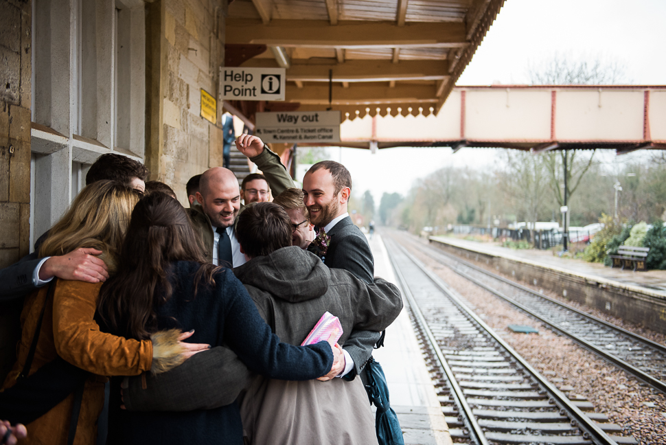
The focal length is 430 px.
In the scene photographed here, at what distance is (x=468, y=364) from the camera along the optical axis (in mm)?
7418

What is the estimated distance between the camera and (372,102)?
30.5 feet

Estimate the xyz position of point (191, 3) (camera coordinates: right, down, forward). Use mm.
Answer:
(-1343, -2082, 4117)

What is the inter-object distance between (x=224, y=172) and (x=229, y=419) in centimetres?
164

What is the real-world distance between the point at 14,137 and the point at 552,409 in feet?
20.7

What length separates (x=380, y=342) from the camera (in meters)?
2.37

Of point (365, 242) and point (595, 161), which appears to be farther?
point (595, 161)

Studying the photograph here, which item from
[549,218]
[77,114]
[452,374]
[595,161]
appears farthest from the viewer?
[549,218]

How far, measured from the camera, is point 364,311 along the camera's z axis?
1969mm

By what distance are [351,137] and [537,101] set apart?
5.58 m

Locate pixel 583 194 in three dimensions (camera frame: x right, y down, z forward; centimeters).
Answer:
(1831, -208, 3156)

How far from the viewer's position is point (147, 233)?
4.86ft

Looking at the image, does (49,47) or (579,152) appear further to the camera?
(579,152)

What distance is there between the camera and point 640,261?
15.0 metres

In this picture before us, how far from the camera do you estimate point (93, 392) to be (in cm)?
162

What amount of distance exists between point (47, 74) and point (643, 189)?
27229 millimetres

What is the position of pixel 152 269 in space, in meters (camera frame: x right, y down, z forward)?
(-0.61, 0.16, 1.46)

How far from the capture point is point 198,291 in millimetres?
1497

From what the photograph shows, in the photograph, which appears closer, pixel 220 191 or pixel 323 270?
pixel 323 270

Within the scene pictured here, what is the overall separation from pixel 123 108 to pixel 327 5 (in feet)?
9.30

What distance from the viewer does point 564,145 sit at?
12805 millimetres

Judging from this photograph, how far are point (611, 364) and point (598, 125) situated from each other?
8236 millimetres

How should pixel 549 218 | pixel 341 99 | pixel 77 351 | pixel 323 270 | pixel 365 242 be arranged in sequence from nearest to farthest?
pixel 77 351 < pixel 323 270 < pixel 365 242 < pixel 341 99 < pixel 549 218
